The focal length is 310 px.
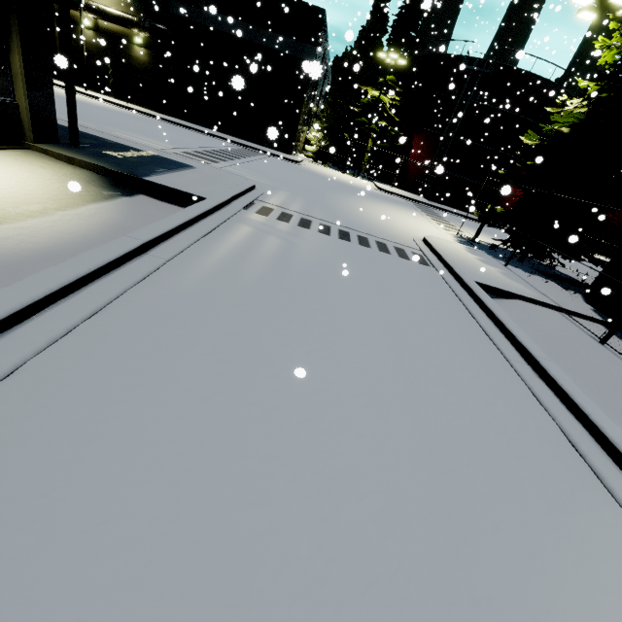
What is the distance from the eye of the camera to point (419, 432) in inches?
144

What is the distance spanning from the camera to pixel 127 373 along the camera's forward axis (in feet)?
10.5

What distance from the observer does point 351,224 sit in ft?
40.6

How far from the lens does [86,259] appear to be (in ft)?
14.0

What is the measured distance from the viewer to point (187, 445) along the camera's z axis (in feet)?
8.93

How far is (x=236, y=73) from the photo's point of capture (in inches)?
1082

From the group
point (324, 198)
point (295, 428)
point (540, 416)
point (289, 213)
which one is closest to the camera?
point (295, 428)

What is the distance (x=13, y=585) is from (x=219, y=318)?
3.09 metres

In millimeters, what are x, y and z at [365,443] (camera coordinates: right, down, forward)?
(584, 1410, 3307)

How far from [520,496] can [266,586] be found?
278 cm

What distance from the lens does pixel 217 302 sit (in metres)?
4.82

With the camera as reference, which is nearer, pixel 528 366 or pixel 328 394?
pixel 328 394

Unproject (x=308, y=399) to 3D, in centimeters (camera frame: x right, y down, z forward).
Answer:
(-3, 103, 360)

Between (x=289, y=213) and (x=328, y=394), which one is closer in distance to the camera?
(x=328, y=394)

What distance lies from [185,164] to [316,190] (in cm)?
753

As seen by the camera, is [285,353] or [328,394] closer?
[328,394]

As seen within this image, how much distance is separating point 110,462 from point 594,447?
5.76 meters

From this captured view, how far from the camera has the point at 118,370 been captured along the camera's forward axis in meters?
3.20

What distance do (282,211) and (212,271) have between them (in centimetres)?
624

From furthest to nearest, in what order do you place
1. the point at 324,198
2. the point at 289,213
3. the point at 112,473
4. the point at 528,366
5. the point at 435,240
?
the point at 324,198 → the point at 435,240 → the point at 289,213 → the point at 528,366 → the point at 112,473

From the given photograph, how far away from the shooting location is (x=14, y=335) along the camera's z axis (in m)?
3.10

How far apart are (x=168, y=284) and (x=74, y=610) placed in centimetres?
387

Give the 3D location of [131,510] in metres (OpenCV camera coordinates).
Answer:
(-1.27, 1.42, 2.21)
